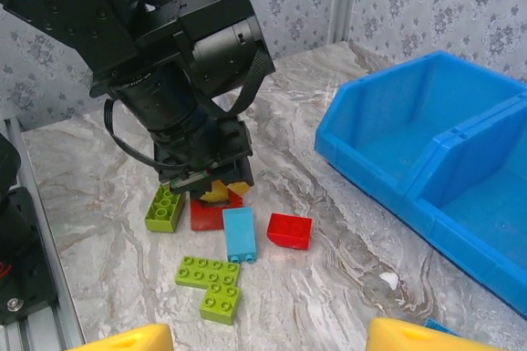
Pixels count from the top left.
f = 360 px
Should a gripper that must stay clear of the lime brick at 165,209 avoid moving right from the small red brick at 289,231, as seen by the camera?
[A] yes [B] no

[B]

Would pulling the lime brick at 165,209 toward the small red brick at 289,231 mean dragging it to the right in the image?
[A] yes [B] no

[A]

